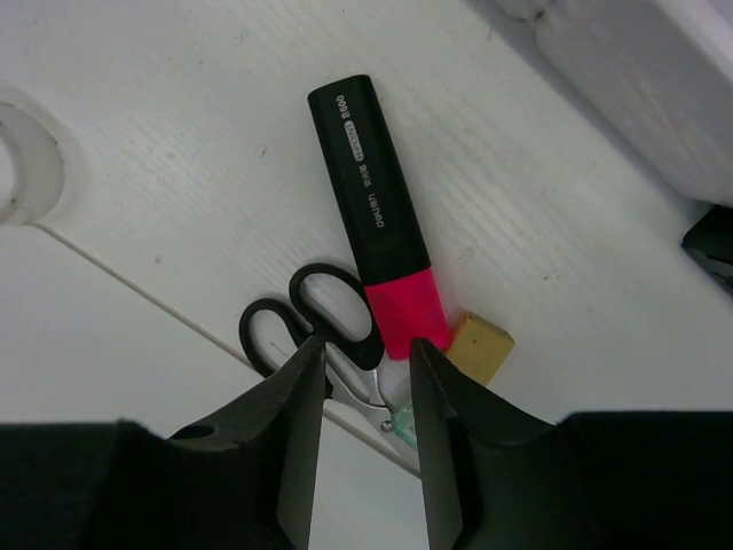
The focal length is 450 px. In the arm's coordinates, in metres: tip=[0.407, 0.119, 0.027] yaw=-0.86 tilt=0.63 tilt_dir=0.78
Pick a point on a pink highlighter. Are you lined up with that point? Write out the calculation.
Pink highlighter: at (368, 180)
Spot straight below the gripper: (370, 321)
Error right in the picture ≈ -0.001 m
Error up in the picture ≈ 0.055 m
Picture right, in the arm's axes = (cos(yaw), sin(yaw)) = (cos(-0.86), sin(-0.86)) = (0.652, -0.758)
Picture up, in the arm's axes = (-sin(yaw), cos(yaw)) = (0.758, 0.652)
Move = error right * picture right + error up * picture up = -0.001 * (0.652, -0.758) + 0.055 * (0.758, 0.652) = (0.041, 0.037) m
New position = tip + move = (0.407, 0.119) + (0.041, 0.037) = (0.448, 0.156) m
Distance to move = sqrt(0.041^2 + 0.037^2) = 0.055 m
Lined up (within 0.02 m)? 0.055 >= 0.02, so no
